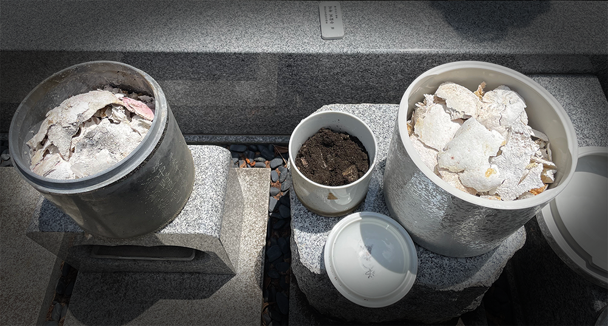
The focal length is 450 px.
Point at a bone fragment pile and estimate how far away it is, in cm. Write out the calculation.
Location: (481, 142)
Opposite edges: (416, 105), (554, 180)
Size in the image = √((554 - 416)² + (180 - 105)²) = 157 px
True size ≈ 18.5 cm
Distance from the camera = focal length · true size / size in the image = 450 · 18.5 / 157 = 53.0 cm
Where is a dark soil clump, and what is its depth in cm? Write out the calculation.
Location: (332, 158)
Opposite edges: (296, 156), (369, 161)
Size in the image = √((369 - 296)² + (161 - 156)²) = 73 px
True size ≈ 9.7 cm
Distance from the camera = focal length · true size / size in the image = 450 · 9.7 / 73 = 59.8 cm
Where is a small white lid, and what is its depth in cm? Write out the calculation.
Location: (371, 259)
Opposite edges: (342, 220), (400, 298)
Size in the image = √((400 - 342)² + (298 - 220)²) = 97 px
True size ≈ 12.5 cm
Distance from the camera = focal length · true size / size in the image = 450 · 12.5 / 97 = 58.0 cm
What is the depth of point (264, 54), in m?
0.81
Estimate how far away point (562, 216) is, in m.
0.68
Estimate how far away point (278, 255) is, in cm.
85.0
